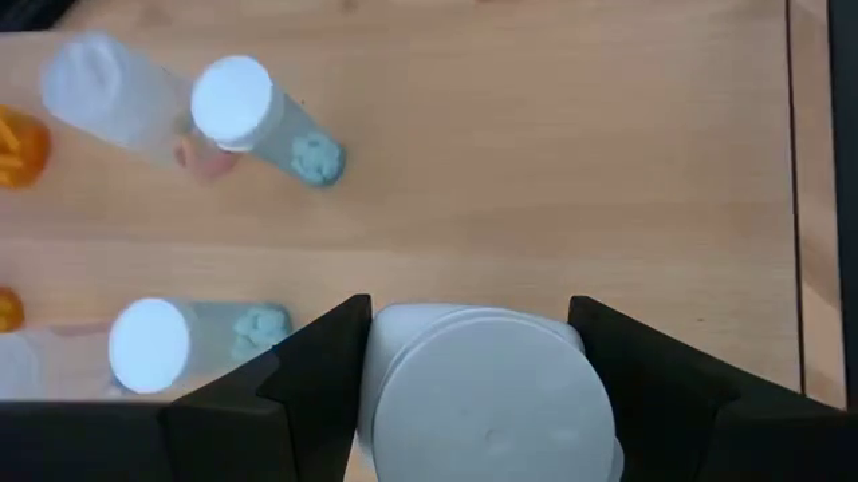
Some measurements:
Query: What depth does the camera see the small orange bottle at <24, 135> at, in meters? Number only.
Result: 0.204
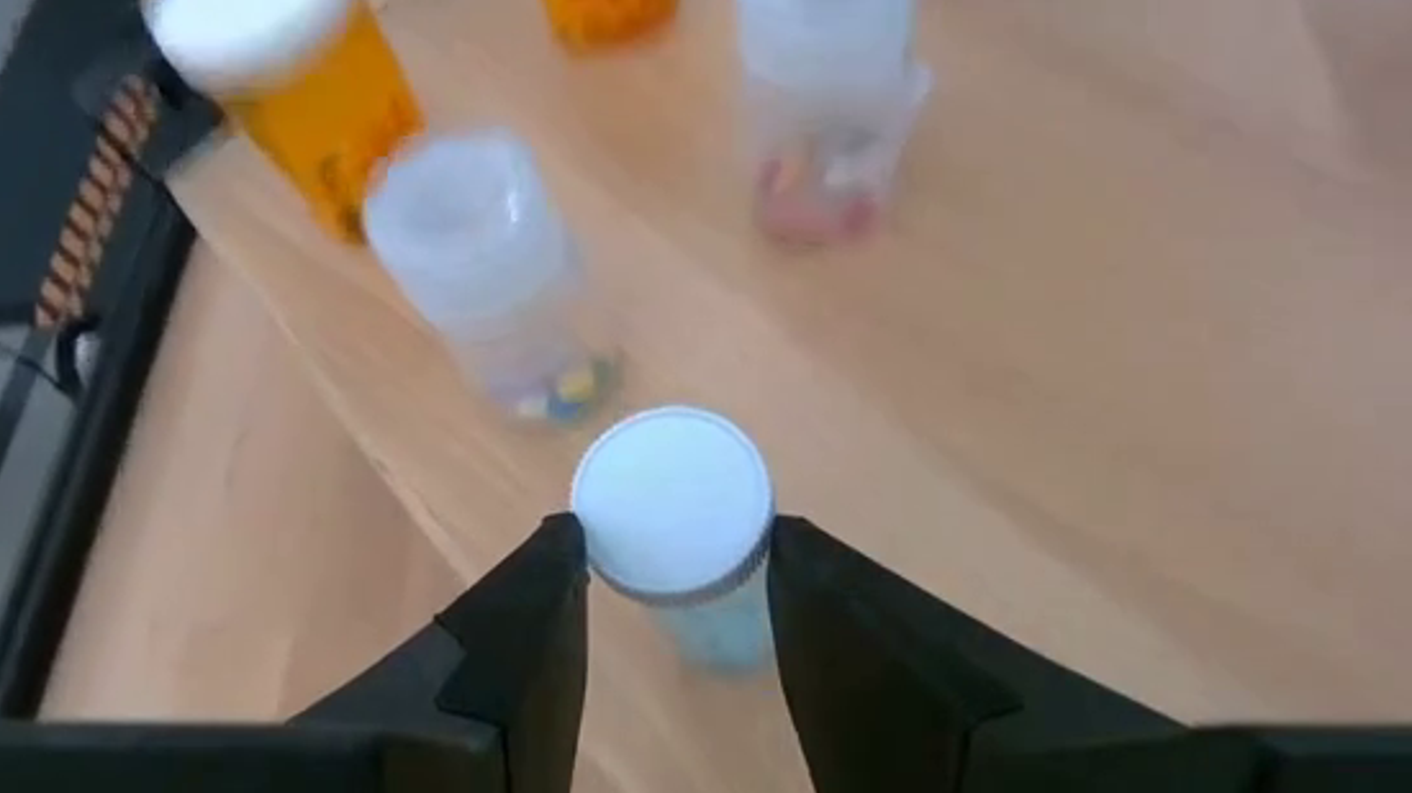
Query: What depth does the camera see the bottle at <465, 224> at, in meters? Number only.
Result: 0.138
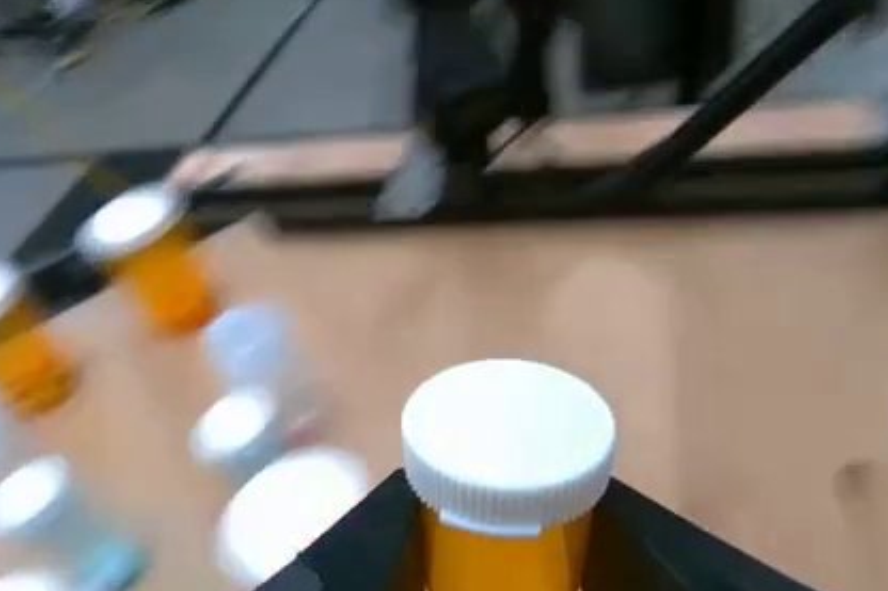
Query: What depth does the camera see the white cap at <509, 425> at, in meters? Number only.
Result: 0.088
